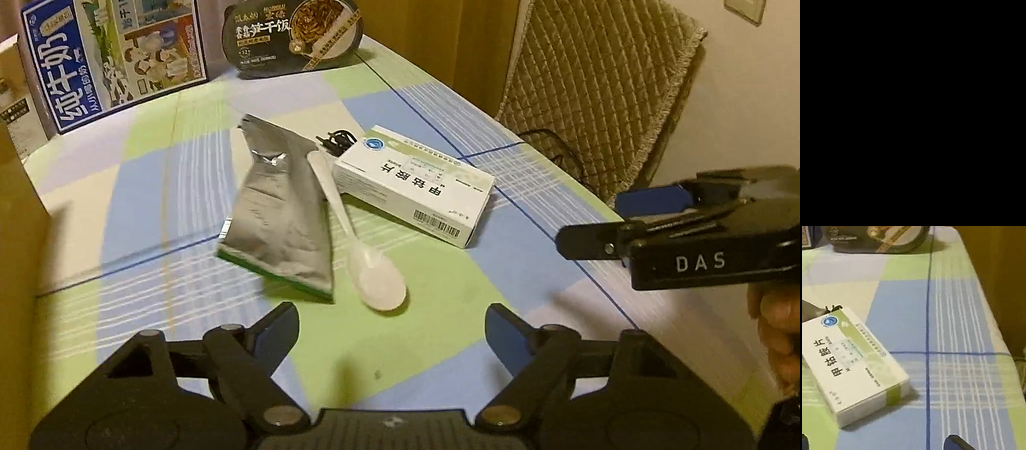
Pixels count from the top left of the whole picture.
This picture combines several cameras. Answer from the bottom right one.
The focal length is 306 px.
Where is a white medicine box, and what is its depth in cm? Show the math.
Location: (852, 366)
Endpoints: (816, 382), (881, 344)
Size in pixels = √((881 − 816)² + (382 − 344)²) = 75 px
Actual size ≈ 7.1 cm
Depth = focal length × actual size ÷ size in pixels = 306 × 7.1 ÷ 75 = 29.0 cm
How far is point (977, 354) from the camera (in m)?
0.311
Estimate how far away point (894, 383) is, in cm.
25.8
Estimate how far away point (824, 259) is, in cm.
54.8
